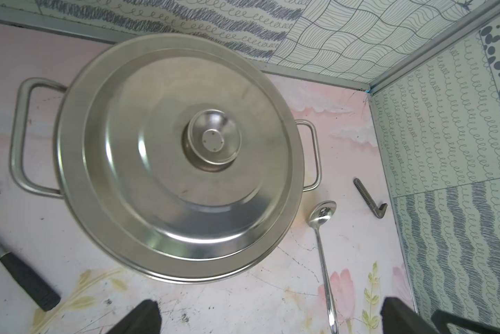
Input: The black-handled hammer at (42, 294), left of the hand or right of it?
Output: Left.
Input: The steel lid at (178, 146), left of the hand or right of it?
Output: Left.
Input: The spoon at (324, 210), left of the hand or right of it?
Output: Right.
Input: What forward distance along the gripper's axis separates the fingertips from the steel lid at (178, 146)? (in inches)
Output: 6.4 in.
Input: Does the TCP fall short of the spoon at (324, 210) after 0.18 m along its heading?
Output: Yes.
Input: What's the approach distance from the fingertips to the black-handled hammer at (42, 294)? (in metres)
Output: 0.137 m.
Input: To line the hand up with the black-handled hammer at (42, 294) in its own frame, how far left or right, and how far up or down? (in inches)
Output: Left 11.2 in, down 6.4 in.
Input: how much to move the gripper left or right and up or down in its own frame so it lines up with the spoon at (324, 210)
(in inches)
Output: Right 4.5 in, down 7.4 in.
